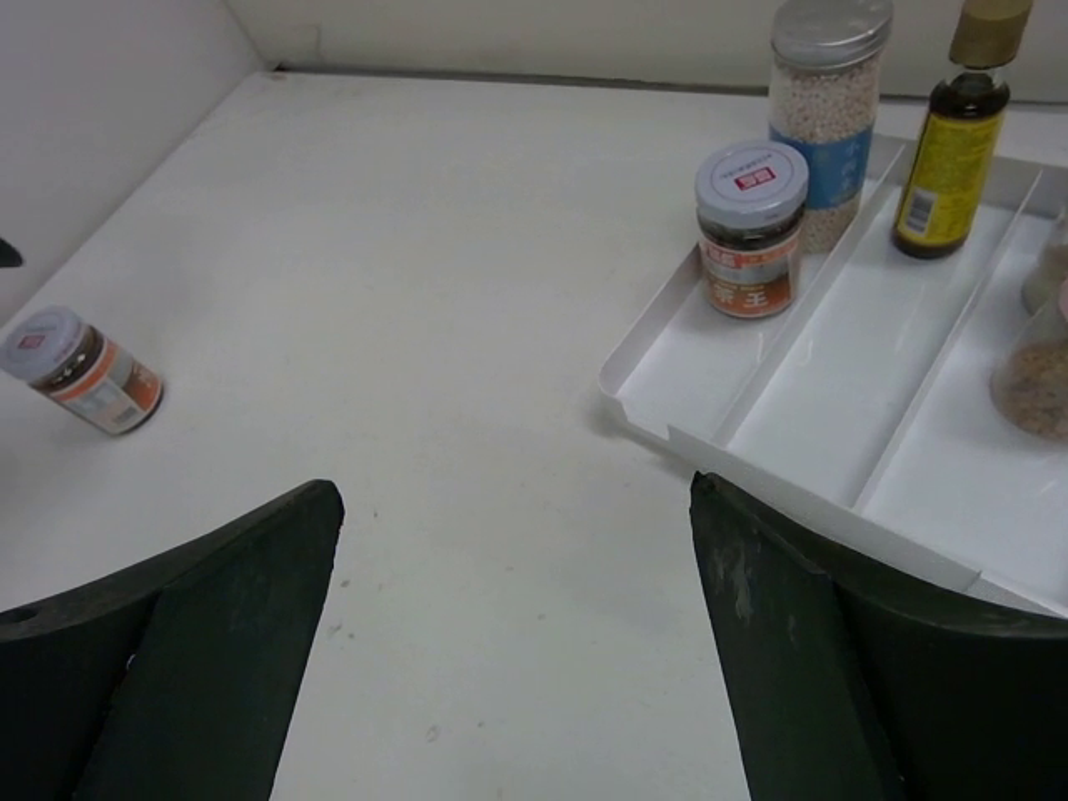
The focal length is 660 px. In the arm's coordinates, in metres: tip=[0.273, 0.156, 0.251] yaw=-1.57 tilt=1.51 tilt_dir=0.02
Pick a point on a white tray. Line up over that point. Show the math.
White tray: pixel (668, 438)
Spot straight below the gripper: (648, 707)
Offset right in the image ≈ 0.029 m
Offset up in the image ≈ 0.142 m
Image right, in the arm's axes = (cos(yaw), sin(yaw)) = (cos(-1.57), sin(-1.57)) = (0.001, -1.000)
Image up, in the arm's axes = (-sin(yaw), cos(yaw)) = (1.000, 0.001)
Move = offset right · image right + offset up · image up = 0.029 · (0.001, -1.000) + 0.142 · (1.000, 0.001) = (0.142, -0.029) m
Target = tip + move = (0.273, 0.156) + (0.142, -0.029) = (0.415, 0.127) m
Length of the move = √(0.142² + (-0.029)²) = 0.145 m
Already lined up (within 0.02 m)? 0.145 ≥ 0.02, so no
